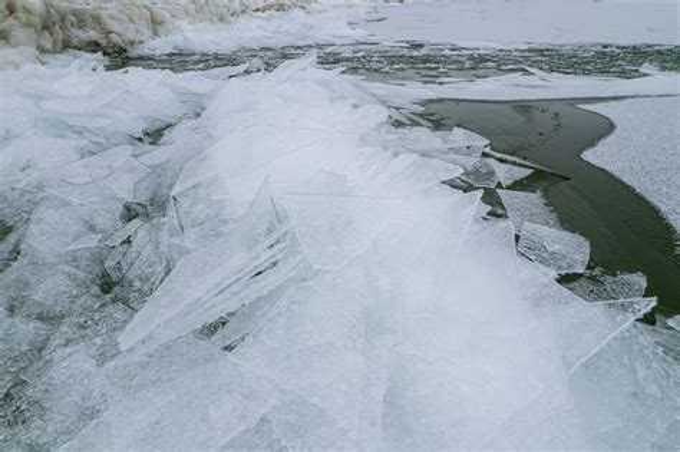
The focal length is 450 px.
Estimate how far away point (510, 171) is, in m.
1.988
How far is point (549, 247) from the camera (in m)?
1.412
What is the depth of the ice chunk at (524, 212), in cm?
168.8
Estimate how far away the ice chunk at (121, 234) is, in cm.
150.0
